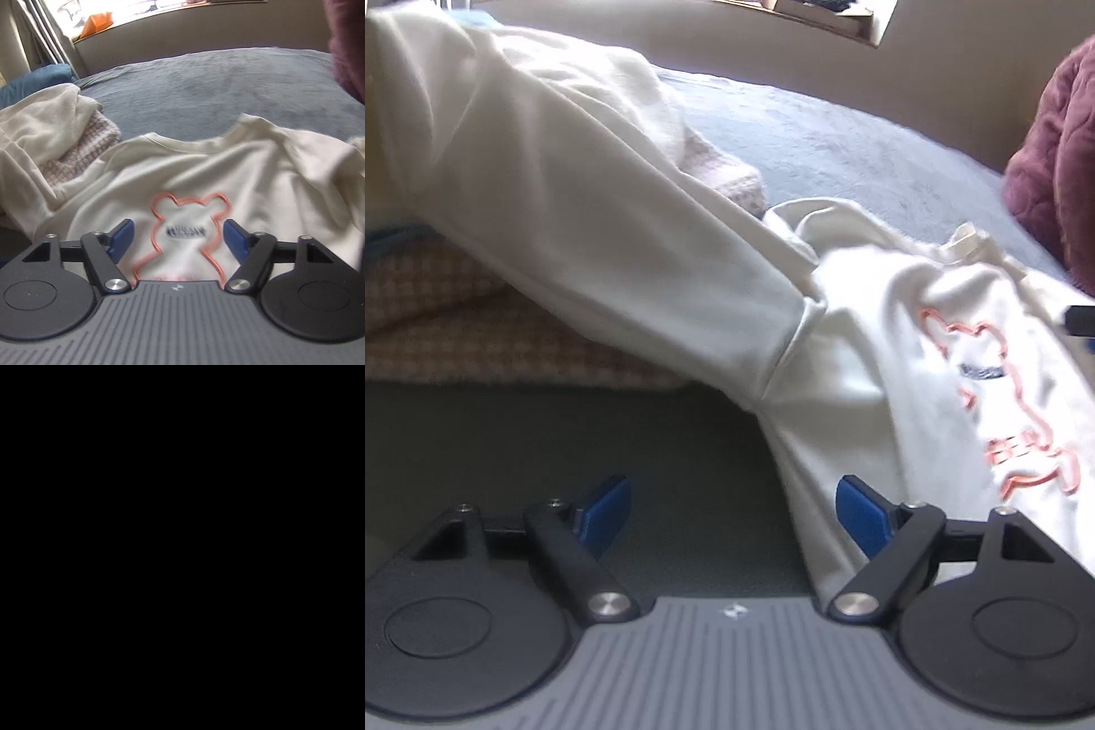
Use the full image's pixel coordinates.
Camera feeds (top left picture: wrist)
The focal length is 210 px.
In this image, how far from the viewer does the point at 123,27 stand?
1.102 metres

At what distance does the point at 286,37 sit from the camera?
1.017 m

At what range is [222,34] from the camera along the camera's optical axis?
1091 millimetres

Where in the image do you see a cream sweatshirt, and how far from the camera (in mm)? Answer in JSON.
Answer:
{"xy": [272, 179], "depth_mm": 261}

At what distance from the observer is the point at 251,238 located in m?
0.096

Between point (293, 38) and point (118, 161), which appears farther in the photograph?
point (293, 38)

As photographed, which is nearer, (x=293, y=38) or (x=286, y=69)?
(x=286, y=69)

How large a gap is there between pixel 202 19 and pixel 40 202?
134.5 cm

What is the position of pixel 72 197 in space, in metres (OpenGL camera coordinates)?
(-0.165, -0.024, -0.288)

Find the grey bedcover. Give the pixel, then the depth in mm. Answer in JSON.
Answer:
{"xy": [216, 84], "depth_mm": 483}

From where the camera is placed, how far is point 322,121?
333 millimetres

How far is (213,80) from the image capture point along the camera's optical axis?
0.497 metres

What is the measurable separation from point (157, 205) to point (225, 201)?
8.8cm

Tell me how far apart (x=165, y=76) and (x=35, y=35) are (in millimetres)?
1193

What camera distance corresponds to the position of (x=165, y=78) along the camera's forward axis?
1.851 ft

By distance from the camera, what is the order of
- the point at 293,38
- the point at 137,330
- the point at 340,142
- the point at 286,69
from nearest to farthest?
1. the point at 137,330
2. the point at 340,142
3. the point at 286,69
4. the point at 293,38

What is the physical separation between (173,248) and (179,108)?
311mm

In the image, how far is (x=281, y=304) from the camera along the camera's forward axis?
0.046m

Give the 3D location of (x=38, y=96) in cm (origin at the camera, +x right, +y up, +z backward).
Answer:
(-40.1, 23.4, -45.1)
